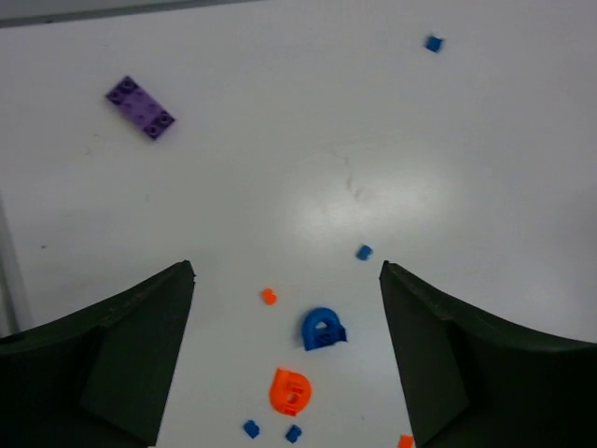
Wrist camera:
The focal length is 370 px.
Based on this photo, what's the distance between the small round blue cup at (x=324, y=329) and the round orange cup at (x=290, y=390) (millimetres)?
75 millimetres.
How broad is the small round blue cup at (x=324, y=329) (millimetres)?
44 millimetres.
